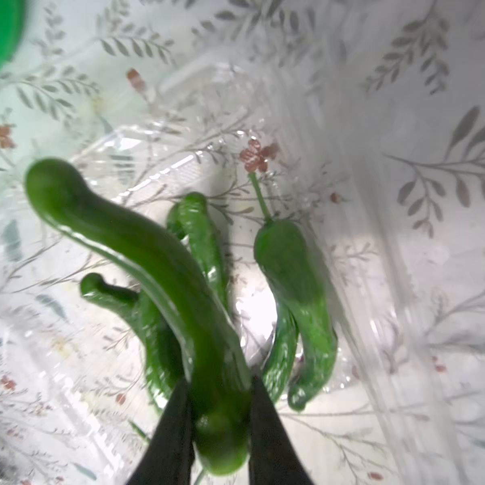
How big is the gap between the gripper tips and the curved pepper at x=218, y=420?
18 millimetres.
